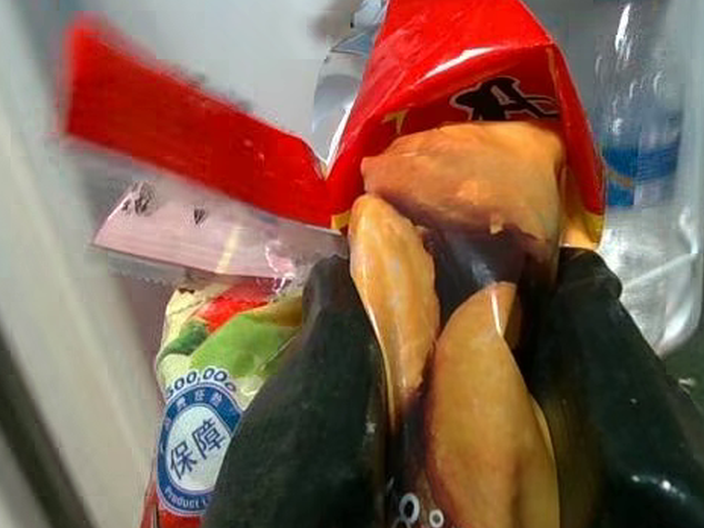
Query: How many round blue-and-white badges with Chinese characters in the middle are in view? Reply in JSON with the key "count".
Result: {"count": 1}
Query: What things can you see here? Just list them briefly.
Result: Red food packet, dark gripper fingers, colourful packaging, clear plastic bottle
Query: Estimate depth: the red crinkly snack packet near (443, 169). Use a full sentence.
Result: The distance between the lens and the red crinkly snack packet near (443, 169) is 7.9 cm.
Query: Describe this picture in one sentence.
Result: Two dark gripper fingers hold a shiny red packet with pictures of golden-brown food on it, with other packaging and clear plastic behind it.
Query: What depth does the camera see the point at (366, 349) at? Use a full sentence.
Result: Looking through the camera, the point at (366, 349) is about 6.7 cm away.
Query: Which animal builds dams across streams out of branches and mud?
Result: Beavers build dams out of branches and mud.
